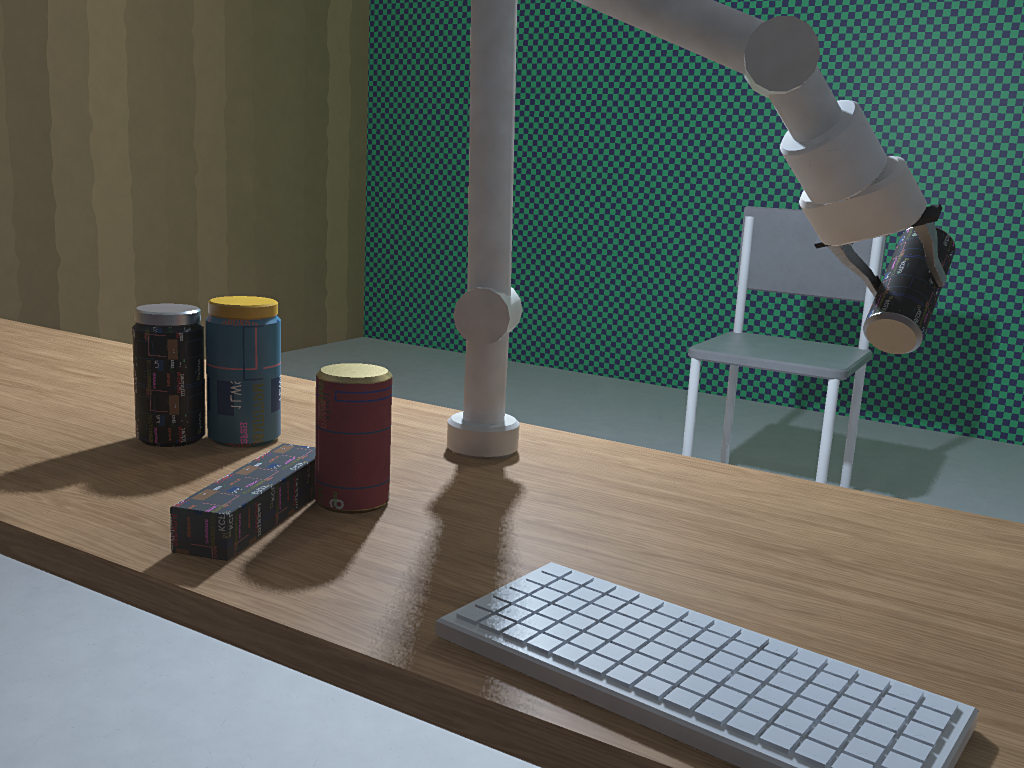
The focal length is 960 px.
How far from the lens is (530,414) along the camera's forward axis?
3.73m

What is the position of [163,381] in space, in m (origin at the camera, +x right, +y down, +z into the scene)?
(-0.354, -0.003, 0.980)

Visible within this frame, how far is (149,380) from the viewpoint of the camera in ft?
3.21

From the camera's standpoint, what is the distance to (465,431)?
39.80 inches

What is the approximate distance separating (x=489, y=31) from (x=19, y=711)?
137.7cm

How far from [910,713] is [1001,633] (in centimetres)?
18.4

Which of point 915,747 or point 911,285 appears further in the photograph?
point 911,285

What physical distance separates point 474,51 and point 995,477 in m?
2.89

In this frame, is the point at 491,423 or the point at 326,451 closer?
the point at 326,451

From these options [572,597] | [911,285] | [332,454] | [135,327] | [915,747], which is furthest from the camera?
[135,327]

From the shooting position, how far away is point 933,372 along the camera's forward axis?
148.65 inches

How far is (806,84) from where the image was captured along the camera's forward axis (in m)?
0.80

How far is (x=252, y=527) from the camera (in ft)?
2.50

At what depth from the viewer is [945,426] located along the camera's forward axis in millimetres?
3786

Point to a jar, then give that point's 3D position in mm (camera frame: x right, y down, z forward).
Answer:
(243, 371), at (-276, -13, 990)

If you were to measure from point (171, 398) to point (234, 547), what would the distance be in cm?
30.3

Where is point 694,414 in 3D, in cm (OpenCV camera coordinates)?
(51.9, 8.7, 274.2)

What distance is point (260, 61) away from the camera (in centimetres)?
424.4
